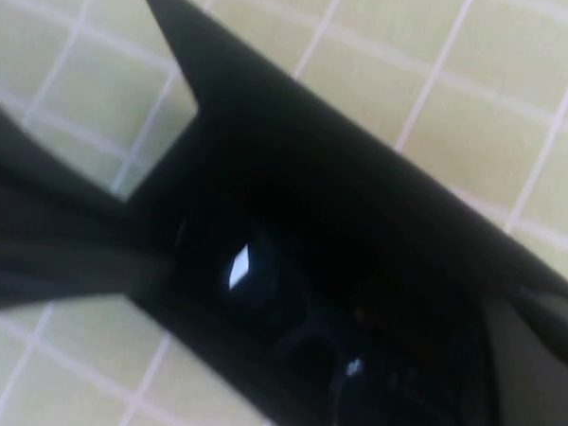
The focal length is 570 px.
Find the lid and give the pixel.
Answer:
[291, 142]

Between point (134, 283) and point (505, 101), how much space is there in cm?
14.9

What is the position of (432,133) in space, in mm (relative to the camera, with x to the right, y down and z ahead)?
(56, -30, 219)

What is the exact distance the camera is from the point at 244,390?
8.16 inches

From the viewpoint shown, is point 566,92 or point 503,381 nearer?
point 503,381

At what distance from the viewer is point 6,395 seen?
0.739 ft

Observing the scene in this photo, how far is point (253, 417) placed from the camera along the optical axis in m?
0.21

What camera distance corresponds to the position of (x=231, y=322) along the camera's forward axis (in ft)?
0.68

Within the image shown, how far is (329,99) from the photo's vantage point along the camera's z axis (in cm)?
22.7

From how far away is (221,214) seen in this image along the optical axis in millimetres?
212

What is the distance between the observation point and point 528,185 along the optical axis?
210 mm

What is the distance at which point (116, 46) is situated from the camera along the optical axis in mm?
248

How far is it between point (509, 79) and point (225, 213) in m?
0.12

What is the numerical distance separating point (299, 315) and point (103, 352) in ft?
0.26

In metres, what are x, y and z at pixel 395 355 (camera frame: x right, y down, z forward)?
(0.038, 0.048, 0.195)

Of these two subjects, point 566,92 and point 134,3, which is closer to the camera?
point 566,92

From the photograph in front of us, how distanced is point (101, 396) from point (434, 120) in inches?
6.50
